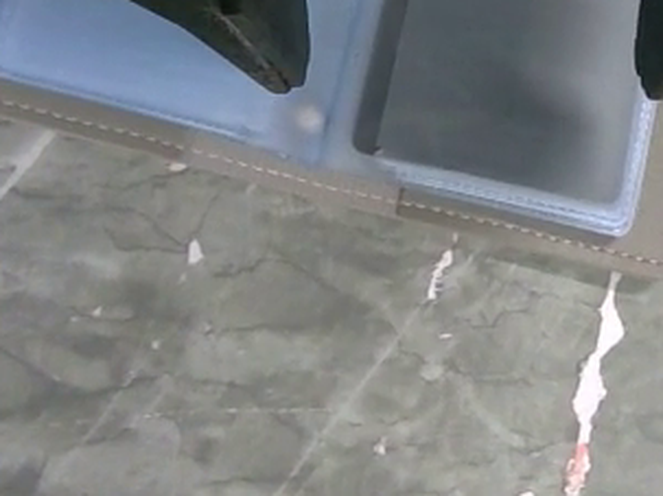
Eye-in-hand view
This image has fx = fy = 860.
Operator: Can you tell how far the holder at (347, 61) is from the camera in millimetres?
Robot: ~172 mm
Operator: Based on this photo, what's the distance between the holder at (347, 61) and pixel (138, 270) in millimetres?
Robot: ~57 mm
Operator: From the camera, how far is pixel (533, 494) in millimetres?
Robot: ~170 mm
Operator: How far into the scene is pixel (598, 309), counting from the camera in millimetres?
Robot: ~174 mm
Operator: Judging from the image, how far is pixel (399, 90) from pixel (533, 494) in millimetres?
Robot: ~85 mm
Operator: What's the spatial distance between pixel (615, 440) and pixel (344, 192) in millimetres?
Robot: ~74 mm
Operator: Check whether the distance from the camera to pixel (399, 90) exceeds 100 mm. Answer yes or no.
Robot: yes
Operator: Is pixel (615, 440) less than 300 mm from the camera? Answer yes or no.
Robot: yes
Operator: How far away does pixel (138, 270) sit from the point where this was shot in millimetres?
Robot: ~173 mm
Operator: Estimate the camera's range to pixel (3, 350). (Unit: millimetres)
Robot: ~171 mm
